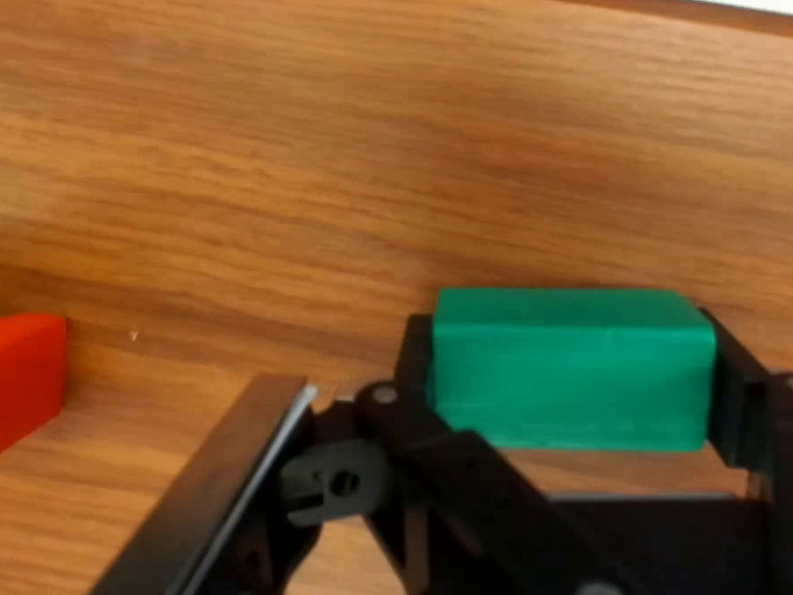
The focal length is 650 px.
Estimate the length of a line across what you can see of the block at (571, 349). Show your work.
Physical size ≈ 4.2 cm
Endpoints: (570, 450), (573, 289)
Size in pixels = √((573 - 570)² + (450 - 289)²) = 161 px
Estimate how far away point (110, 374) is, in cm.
19.8
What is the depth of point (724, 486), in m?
0.190
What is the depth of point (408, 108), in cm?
17.5
